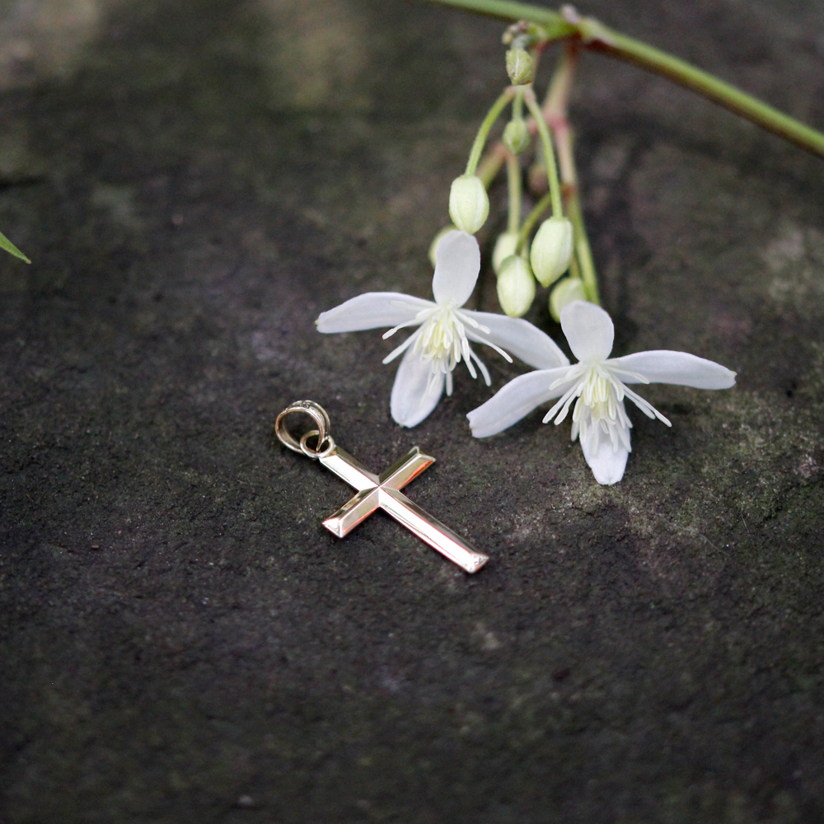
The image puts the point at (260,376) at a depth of 13.0 centimeters.
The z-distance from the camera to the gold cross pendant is 11.9 centimeters.
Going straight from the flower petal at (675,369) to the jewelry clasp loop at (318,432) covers 3.3 centimeters.
